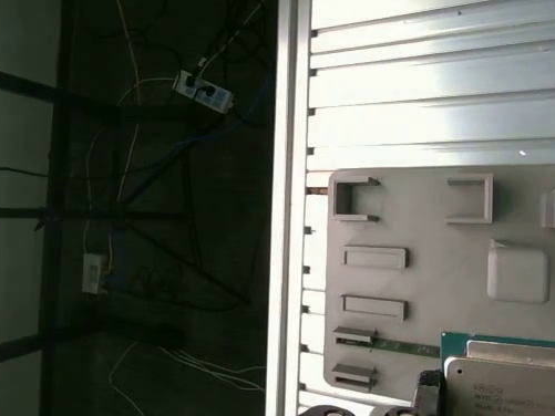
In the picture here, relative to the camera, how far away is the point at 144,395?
131.3cm

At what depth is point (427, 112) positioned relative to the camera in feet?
1.09

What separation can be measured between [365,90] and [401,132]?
0.145ft

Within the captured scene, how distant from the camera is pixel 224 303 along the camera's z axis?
48.28 inches

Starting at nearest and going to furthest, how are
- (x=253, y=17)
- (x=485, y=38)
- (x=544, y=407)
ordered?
(x=544, y=407), (x=485, y=38), (x=253, y=17)

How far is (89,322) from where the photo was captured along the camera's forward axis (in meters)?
1.40

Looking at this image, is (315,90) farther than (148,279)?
No

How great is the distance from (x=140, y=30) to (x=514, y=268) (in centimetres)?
139.4

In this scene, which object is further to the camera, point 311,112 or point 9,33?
point 9,33

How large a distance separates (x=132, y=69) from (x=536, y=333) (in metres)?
1.34

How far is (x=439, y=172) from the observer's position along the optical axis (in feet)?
1.07

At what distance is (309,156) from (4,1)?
144.7cm

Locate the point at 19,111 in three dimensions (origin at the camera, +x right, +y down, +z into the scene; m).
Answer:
(-0.847, -0.319, 1.385)

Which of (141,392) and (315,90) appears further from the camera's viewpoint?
(141,392)

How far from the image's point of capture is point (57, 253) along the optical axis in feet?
4.75

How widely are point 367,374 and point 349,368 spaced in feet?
0.05

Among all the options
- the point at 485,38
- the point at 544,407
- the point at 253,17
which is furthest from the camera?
the point at 253,17

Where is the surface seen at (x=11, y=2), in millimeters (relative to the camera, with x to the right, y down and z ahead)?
(-850, -659, 1355)

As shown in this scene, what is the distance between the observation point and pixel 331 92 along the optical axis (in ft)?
1.17

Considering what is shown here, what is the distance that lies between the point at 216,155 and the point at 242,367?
59.9 cm

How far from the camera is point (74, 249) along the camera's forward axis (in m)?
1.44

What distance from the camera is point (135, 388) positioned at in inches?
52.18

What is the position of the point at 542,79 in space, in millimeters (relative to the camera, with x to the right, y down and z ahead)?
(179, -87, 310)
